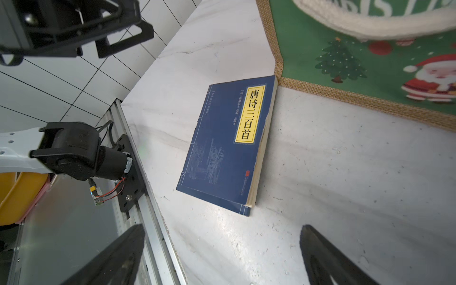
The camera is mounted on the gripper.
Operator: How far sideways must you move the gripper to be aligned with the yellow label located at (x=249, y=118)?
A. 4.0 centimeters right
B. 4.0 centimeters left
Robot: A
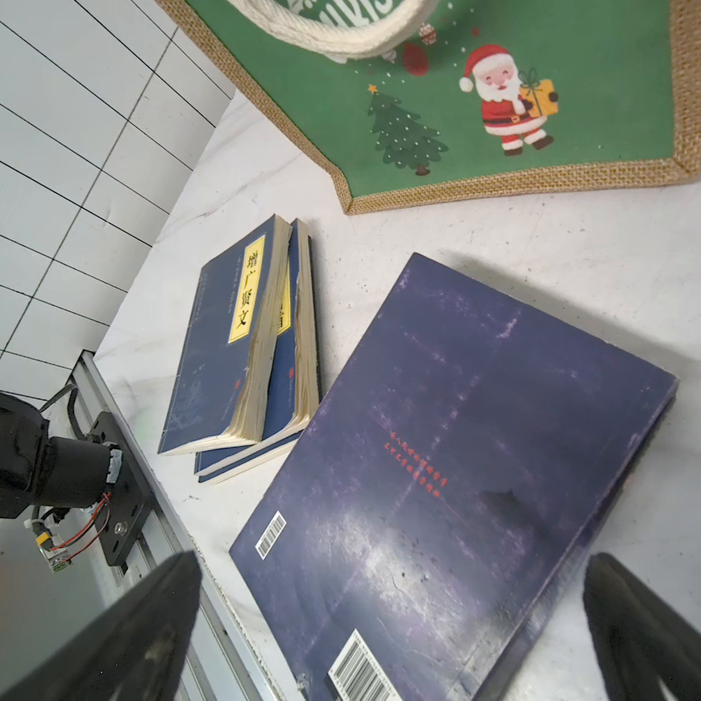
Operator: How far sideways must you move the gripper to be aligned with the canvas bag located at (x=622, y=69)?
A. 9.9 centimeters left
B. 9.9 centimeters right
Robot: B
